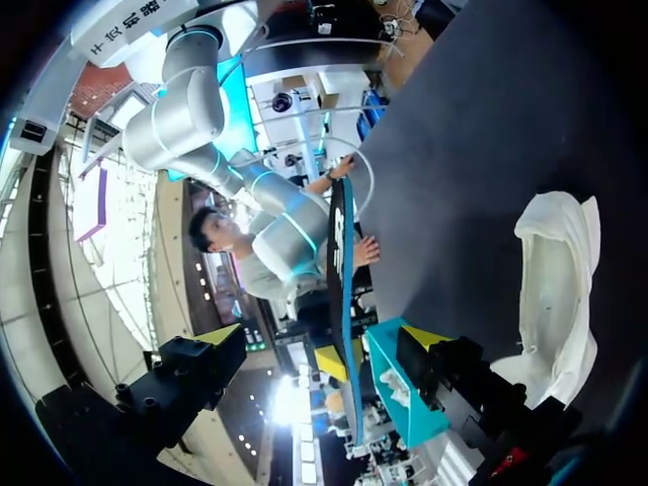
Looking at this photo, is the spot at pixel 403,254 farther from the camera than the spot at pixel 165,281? Nope
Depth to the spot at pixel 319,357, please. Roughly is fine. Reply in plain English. Relative to the camera, the spot at pixel 319,357 sits at a depth of 19 cm.
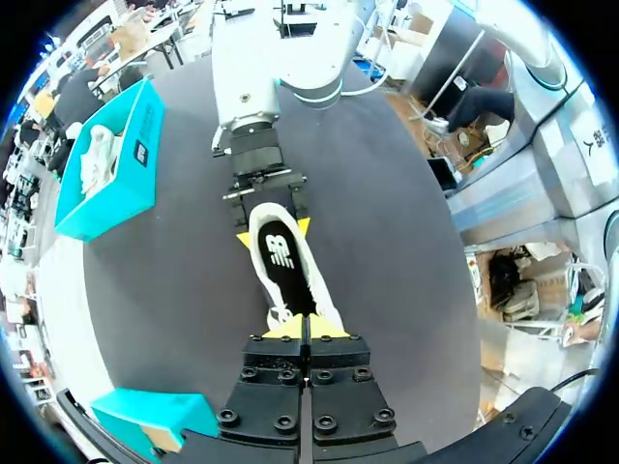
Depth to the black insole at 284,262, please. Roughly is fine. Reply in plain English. Relative to the camera, the black insole at 284,262 sits at a depth of 32 cm.
